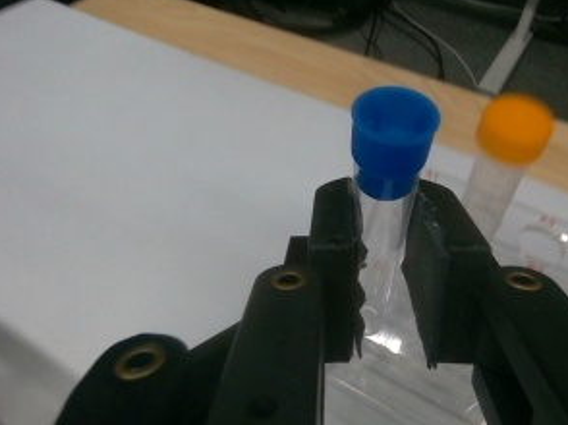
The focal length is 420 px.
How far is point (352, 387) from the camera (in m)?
0.186
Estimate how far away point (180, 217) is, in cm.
24.9
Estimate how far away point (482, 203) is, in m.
0.148
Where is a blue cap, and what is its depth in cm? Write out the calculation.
Pixel: (395, 114)
Edge pixels: (396, 87), (396, 198)
Span in pixels = 198 - 87 = 111 px
Actual span: about 1.9 cm
Depth = focal length * actual span / span in pixels = 420 * 1.9 / 111 = 7.2 cm
